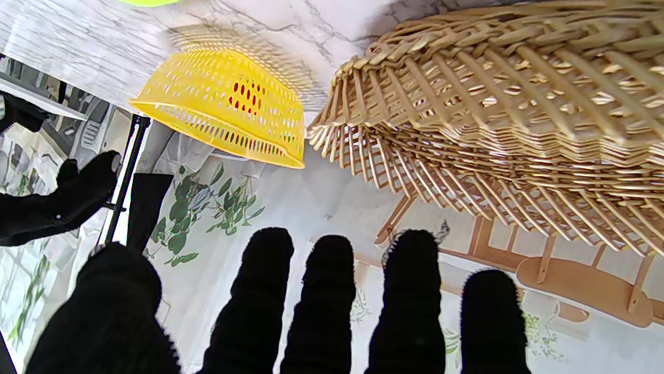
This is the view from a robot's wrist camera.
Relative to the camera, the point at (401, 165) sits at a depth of 14.6 in.
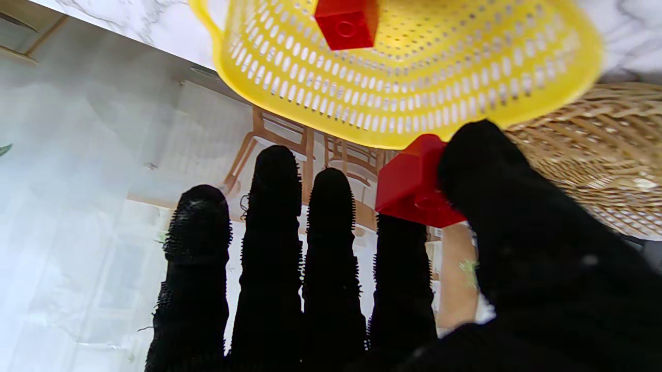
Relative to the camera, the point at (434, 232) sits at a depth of 37.3 in.
